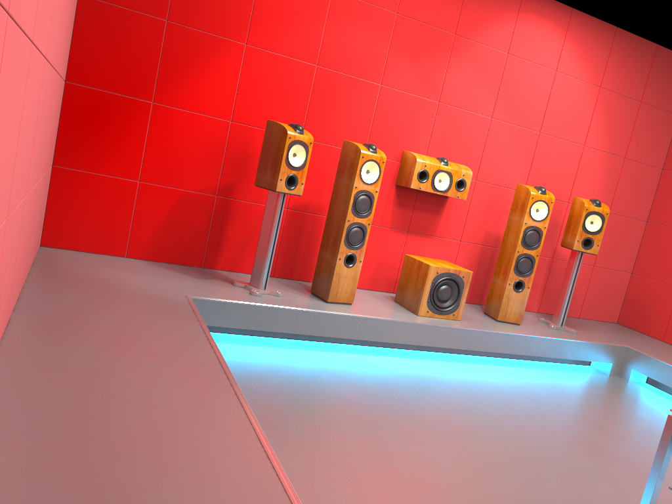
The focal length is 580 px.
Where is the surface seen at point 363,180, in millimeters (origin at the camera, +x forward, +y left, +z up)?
(3654, -171, 451)

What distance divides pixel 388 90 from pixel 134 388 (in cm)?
298

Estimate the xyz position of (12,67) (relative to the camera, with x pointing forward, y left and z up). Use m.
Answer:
(1.33, 0.74, 0.42)

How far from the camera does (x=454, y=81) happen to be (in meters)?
4.38

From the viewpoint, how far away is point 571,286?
4.58 meters

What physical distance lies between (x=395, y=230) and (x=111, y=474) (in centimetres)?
327

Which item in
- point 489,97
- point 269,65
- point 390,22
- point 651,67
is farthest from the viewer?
point 651,67

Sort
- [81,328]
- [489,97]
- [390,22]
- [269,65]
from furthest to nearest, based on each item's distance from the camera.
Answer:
[489,97] → [390,22] → [269,65] → [81,328]

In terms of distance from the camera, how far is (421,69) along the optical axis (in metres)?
4.26

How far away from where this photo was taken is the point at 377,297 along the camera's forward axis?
428cm

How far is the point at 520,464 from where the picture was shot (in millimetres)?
2593

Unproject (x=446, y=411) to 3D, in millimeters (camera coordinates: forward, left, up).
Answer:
(3033, -576, -829)

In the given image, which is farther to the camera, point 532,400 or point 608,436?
point 532,400

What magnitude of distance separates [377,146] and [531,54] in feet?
4.90

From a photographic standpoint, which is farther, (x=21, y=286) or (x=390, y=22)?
(x=390, y=22)

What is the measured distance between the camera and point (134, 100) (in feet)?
11.7

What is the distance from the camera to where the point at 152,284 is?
3.25 metres

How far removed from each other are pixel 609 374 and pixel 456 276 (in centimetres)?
161

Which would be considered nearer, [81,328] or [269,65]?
[81,328]

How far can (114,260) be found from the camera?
3.60m

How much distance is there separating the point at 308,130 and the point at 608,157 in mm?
2802

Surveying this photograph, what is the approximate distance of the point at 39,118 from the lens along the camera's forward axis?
7.11ft

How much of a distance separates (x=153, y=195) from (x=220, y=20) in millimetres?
1188
